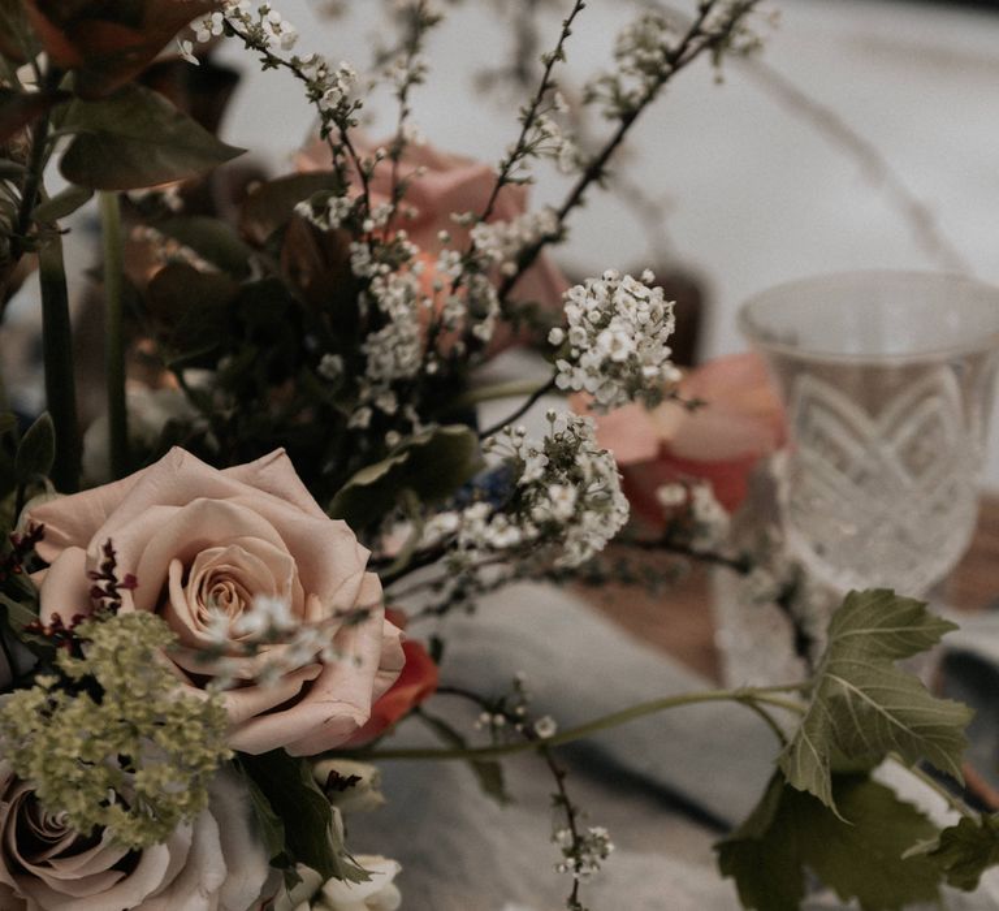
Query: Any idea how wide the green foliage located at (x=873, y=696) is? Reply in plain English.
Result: About 2 in.
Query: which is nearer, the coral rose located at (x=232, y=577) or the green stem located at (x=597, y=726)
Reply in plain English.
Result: That would be the coral rose.
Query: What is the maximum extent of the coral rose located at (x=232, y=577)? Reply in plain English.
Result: I'd say 3 in.
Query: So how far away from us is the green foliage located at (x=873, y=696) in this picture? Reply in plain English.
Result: It's about 20 in away.
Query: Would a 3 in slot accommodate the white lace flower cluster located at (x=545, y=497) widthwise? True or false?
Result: True
